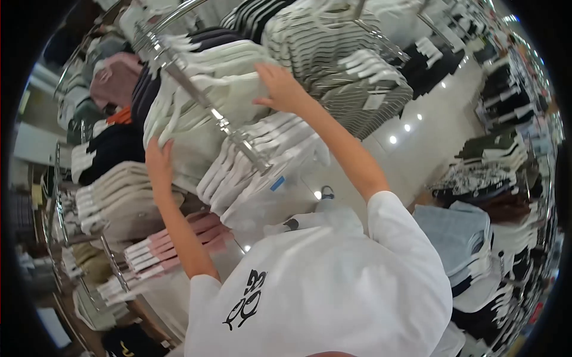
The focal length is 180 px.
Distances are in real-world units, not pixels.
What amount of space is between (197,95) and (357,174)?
38.3 cm

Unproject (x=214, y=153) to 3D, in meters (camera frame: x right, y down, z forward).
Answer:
(-0.260, -0.112, 0.587)

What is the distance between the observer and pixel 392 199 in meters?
0.309

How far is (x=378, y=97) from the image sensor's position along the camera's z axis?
0.633m

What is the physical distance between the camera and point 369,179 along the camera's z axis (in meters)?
0.387

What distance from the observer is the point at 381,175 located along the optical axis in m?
0.378

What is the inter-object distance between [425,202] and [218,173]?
5.099 feet

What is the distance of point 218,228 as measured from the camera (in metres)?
0.822

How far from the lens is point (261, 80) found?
0.391 meters

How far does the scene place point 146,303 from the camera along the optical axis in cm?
141.2

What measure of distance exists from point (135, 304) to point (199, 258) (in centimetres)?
283.4

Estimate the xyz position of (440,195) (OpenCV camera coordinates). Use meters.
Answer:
(1.135, 0.074, 1.048)

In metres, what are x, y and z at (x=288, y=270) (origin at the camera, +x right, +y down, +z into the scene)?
(-0.003, 0.147, 0.294)

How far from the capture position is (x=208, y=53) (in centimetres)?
34.1

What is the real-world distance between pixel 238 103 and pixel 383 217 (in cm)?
44.4

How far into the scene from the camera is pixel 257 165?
349 mm

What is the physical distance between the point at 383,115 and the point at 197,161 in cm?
89.7
